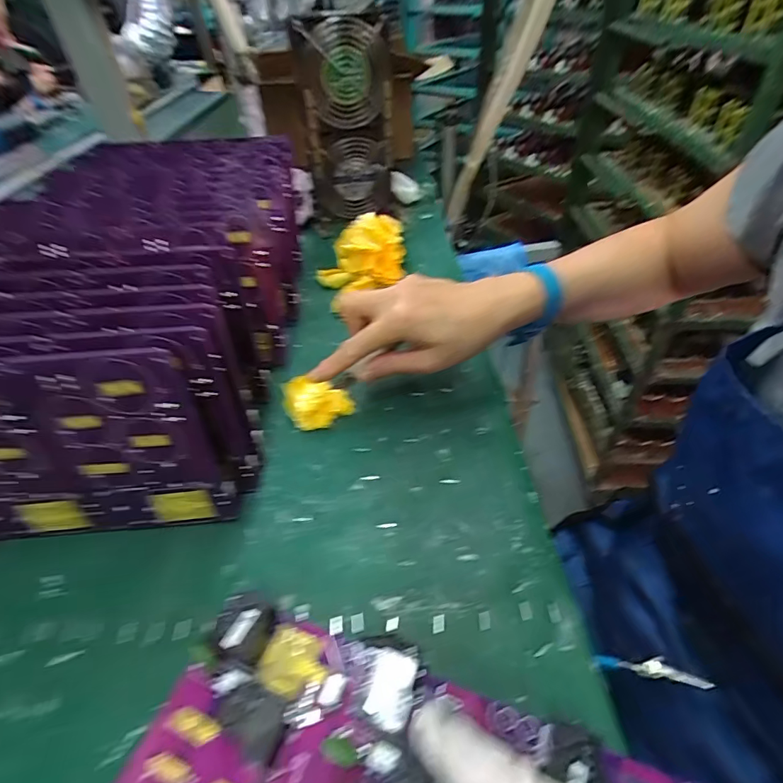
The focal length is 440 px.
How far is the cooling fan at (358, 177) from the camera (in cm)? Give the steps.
Opposite edges: (351, 135), (351, 219)
Real size ≈ 12.5 cm
Size in the image = 219 - 135 = 84 px
Depth = focal length · real size / size in the image = 440 · 12.5 / 84 = 65.5 cm
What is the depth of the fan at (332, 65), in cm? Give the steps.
Opposite edges: (338, 14), (339, 130)
Real size ≈ 14.6 cm
Size in the image = √((339 - 338)² + (130 - 14)²) = 116 px
Depth = focal length · real size / size in the image = 440 · 14.6 / 116 = 55.4 cm
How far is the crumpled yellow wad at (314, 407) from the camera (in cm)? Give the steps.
Opposite edges: (284, 404), (354, 404)
Real size ≈ 5.9 cm
Size in the image = 354 - 284 = 70 px
Depth = focal length · real size / size in the image = 440 · 5.9 / 70 = 37.1 cm
